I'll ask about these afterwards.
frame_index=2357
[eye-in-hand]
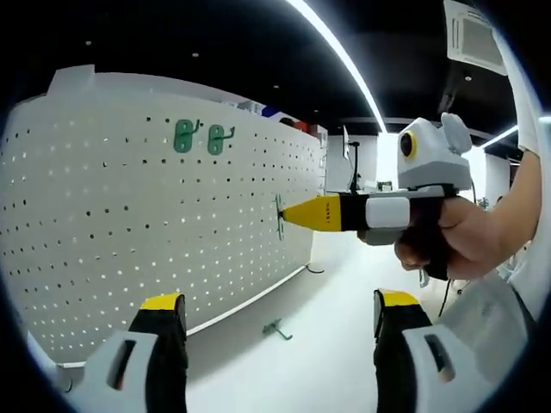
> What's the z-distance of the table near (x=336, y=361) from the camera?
Around 20.2 cm.
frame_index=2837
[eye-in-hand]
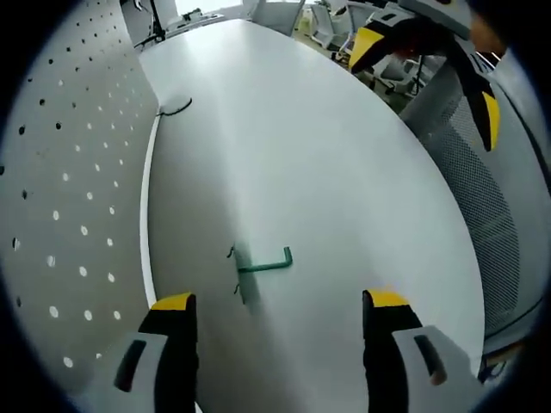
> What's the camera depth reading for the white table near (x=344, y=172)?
Around 16.5 cm.
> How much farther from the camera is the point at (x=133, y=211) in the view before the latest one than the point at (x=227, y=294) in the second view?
4.0 cm.
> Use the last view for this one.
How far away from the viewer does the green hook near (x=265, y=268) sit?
Around 13.1 cm.
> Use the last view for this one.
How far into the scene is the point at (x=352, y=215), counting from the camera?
Around 14.8 cm.
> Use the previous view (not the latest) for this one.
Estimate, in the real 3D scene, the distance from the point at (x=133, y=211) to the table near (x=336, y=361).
Around 35.6 cm.
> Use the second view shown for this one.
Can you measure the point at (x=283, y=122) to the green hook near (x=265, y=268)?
Around 15.8 cm.
